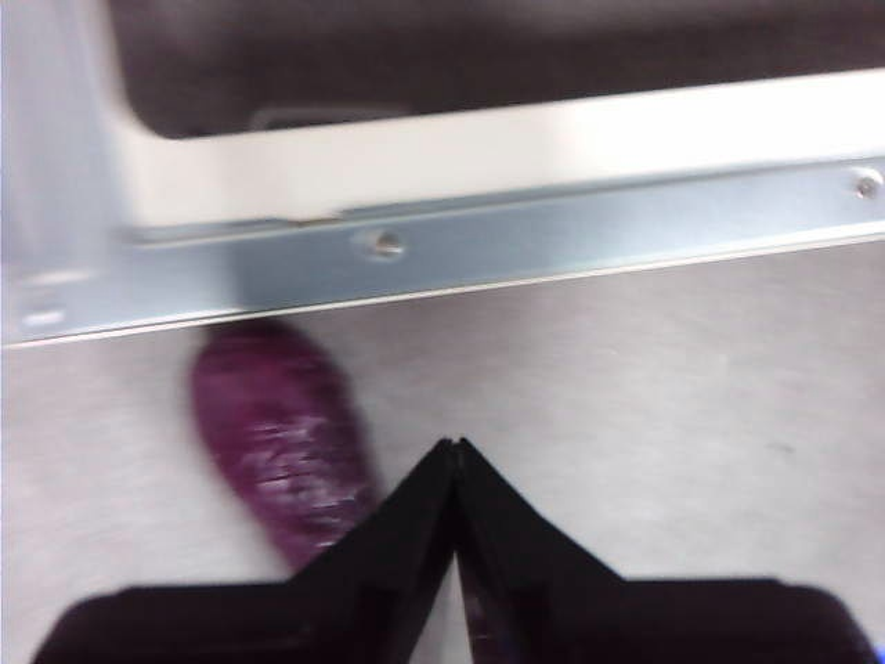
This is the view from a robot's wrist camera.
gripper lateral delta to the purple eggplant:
Left 4.9 centimeters
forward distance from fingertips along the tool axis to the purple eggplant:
5.1 centimeters
